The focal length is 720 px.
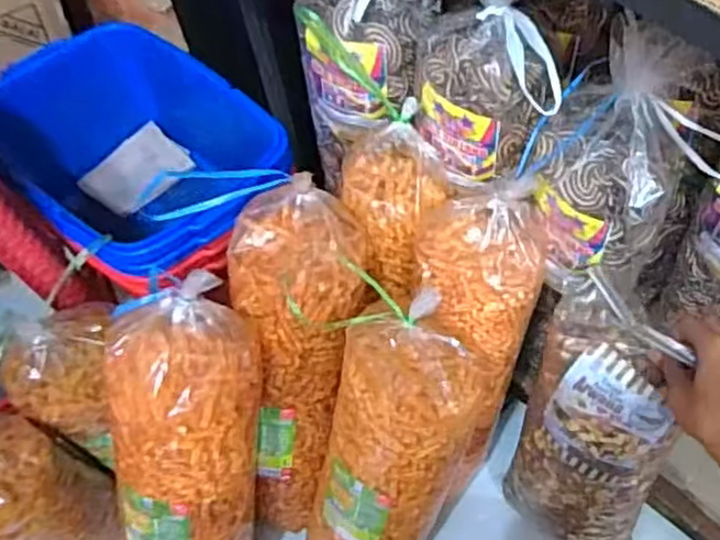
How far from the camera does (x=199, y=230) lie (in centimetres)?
99.5

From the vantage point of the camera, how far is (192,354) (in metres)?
0.75

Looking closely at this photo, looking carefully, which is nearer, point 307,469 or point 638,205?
point 638,205

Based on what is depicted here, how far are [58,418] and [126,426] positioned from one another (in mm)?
186

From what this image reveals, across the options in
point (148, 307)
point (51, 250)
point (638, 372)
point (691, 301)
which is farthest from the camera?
point (51, 250)

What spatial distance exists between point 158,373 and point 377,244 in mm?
273

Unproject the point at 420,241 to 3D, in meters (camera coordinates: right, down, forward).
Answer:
(0.070, -0.031, 0.805)

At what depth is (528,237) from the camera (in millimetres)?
753

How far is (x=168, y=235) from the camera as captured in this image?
98.2cm

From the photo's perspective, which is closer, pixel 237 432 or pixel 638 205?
pixel 638 205

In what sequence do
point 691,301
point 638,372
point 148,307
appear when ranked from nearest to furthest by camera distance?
point 638,372
point 148,307
point 691,301

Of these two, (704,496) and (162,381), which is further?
(704,496)

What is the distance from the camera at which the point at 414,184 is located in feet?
2.78

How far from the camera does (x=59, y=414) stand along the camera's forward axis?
2.964 ft

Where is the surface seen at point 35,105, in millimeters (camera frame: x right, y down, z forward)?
(-477, -247, 1237)

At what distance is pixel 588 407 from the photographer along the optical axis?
2.359ft

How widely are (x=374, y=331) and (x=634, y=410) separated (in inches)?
10.92

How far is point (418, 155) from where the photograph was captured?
82.6cm

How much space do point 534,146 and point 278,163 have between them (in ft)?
1.44

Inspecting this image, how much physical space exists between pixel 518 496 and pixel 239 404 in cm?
40.6

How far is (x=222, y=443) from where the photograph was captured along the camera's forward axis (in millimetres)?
770

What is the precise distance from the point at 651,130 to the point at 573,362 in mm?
246

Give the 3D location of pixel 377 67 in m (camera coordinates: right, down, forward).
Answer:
(0.024, -0.222, 0.822)
